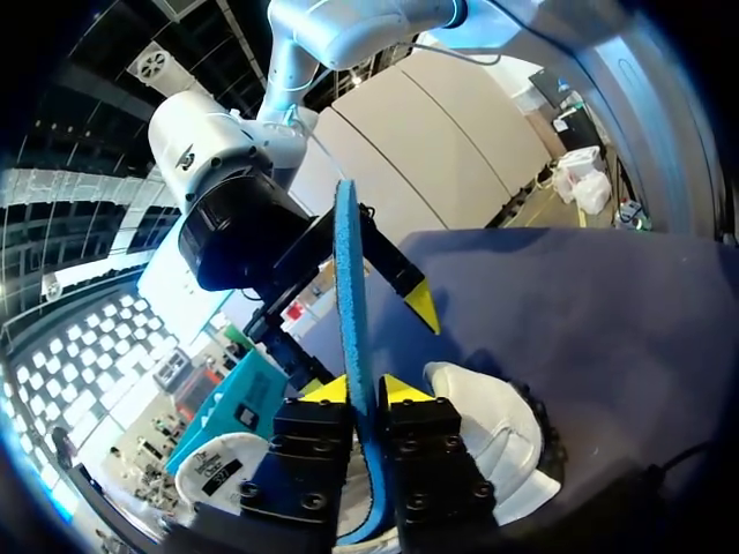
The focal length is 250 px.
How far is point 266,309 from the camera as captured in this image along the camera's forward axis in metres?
0.177

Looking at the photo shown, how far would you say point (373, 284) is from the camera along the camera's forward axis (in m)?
0.792

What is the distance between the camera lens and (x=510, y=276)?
0.298 m

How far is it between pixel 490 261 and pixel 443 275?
4.42 inches

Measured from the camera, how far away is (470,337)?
276 millimetres

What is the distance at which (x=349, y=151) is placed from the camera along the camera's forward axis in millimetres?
1897

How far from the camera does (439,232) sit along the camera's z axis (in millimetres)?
693

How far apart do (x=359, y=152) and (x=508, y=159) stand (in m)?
1.524

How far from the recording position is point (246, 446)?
0.116 m

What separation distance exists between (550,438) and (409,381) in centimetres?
20.3

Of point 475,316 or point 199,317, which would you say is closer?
point 475,316

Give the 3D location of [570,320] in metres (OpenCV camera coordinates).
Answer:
(0.193, 0.036, 0.171)

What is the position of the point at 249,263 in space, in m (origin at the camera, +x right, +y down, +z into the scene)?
(-0.071, -0.011, 0.136)

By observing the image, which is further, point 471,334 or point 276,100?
point 276,100

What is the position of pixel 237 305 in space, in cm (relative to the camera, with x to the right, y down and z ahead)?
(-137.4, 23.9, 231.4)

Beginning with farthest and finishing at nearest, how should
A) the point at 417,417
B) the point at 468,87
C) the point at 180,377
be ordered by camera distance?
1. the point at 180,377
2. the point at 468,87
3. the point at 417,417

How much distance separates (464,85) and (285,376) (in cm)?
276.1

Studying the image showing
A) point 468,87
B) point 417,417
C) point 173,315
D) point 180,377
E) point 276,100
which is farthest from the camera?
point 180,377

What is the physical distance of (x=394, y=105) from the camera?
5.816 feet

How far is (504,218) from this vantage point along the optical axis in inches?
83.88

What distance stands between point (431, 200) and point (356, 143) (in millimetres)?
840

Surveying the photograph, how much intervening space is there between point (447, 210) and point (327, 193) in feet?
3.624
